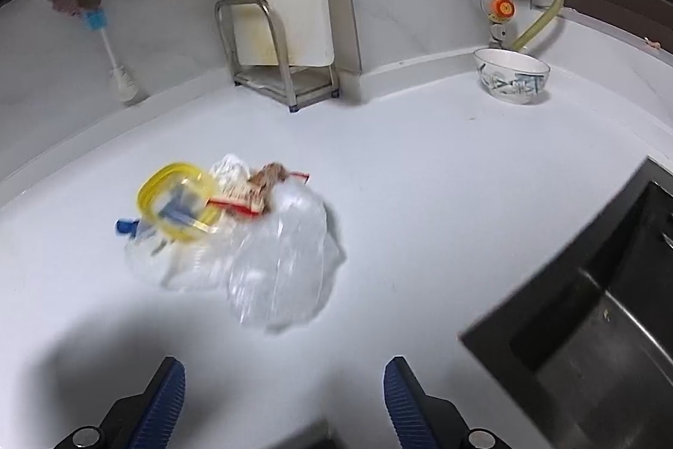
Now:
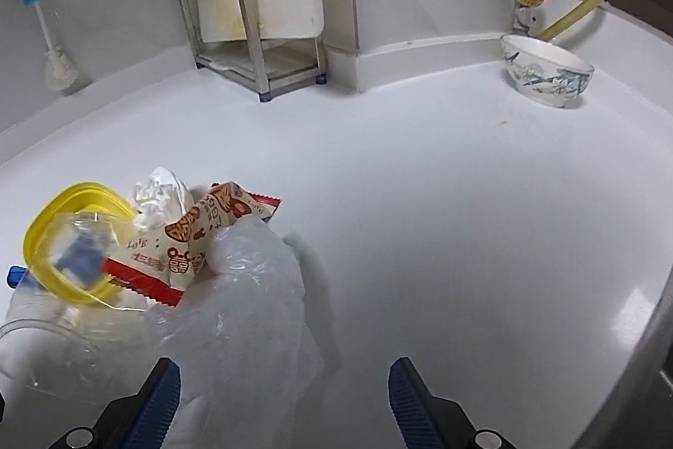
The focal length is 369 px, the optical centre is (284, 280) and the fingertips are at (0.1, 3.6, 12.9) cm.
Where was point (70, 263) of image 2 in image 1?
[168, 214]
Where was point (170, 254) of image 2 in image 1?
[250, 194]
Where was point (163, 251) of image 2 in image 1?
[246, 192]
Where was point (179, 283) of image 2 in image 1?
[256, 208]
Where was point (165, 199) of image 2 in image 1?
[236, 172]
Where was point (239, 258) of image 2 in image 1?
[290, 199]
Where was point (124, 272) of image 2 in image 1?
[221, 204]
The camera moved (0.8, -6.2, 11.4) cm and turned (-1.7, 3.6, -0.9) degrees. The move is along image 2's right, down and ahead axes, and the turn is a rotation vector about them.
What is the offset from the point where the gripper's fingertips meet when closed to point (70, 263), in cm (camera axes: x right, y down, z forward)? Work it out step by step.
Same point in image 1: (168, 214)
Lens distortion: too large to triangulate
Depth by eye ≈ 19.6 cm
Right of the camera ≈ -13.0 cm
Down from the camera ≈ -1.0 cm
Offset = (right, down, depth) − fingertips = (-13.0, -1.0, 19.6) − (0.1, 3.6, 12.9) = (-13.1, -4.6, 6.7) cm
Is that point where the fingertips would close? no
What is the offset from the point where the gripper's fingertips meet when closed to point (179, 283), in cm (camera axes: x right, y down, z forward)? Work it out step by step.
Same point in image 1: (256, 208)
Lens distortion: small
Corrected for the turn = (256, 208) rotated by (1.7, -3.6, 0.9) degrees = (234, 195)
Disparity in y = 195 − 283 = -88 px
Pixels from centre = 195 − 280 = -85 px
Depth = (focal length × move down − pixels from centre × move ahead) ÷ disparity = (369 × (-6.2) − (-85) × 11.4) ÷ (-88) = (-2287.8 − (-969)) ÷ (-88) = -1318.8 ÷ (-88) = 15.0 cm
Right of the camera = (x − centre x) × depth ÷ focal length = (179 − 284) × 15.0 ÷ 369 = -4.3 cm
Down from the camera = (y − centre y) × depth ÷ focal length = (283 − 280) × 15.0 ÷ 369 = 0.1 cm
Offset = (right, down, depth) − fingertips = (-4.3, 0.1, 15.0) − (0.1, 3.6, 12.9) = (-4.4, -3.5, 2.1) cm
Is that point where the fingertips would close? no
